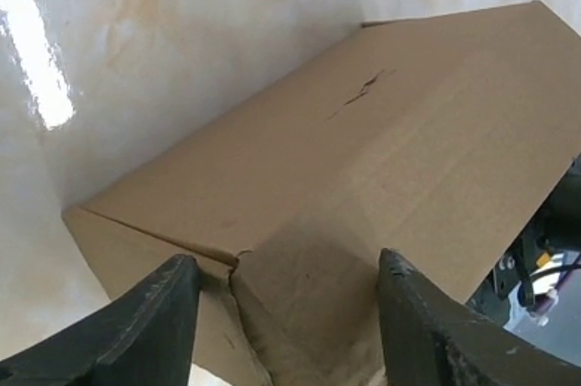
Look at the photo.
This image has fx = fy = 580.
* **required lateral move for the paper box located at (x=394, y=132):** Right
